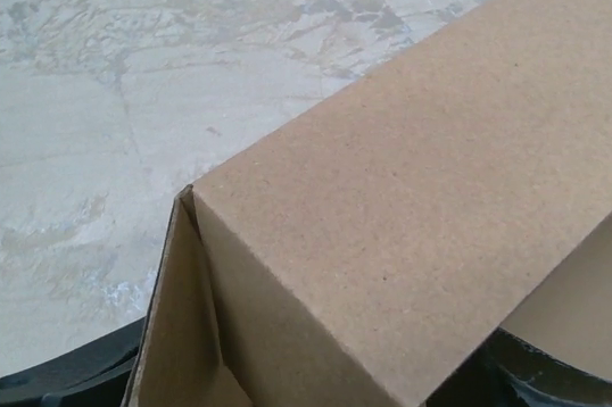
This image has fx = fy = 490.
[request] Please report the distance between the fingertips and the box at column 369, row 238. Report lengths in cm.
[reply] 6.1 centimetres
